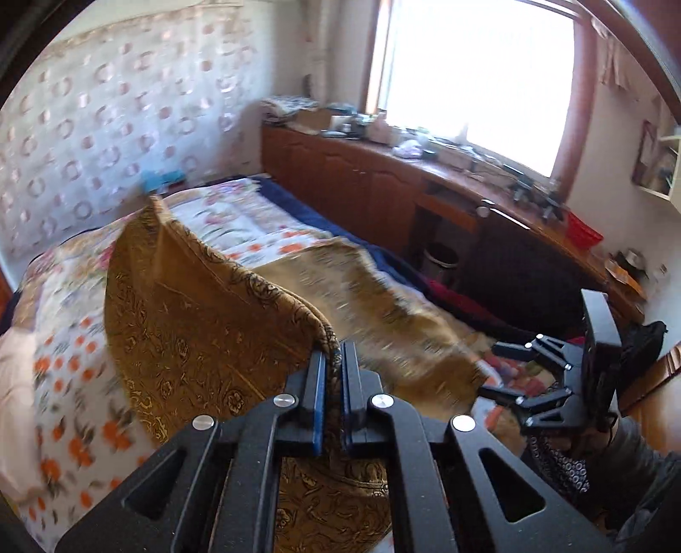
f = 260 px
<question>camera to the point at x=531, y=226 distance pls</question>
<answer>Approx. 84.9 centimetres</answer>
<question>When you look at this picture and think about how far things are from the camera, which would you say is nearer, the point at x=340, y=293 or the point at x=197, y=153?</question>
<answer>The point at x=340, y=293</answer>
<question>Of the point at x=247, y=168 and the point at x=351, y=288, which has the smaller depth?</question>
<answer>The point at x=351, y=288</answer>
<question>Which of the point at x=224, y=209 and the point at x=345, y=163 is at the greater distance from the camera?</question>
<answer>The point at x=345, y=163</answer>
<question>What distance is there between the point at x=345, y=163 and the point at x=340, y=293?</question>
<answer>Approx. 131.7 centimetres</answer>
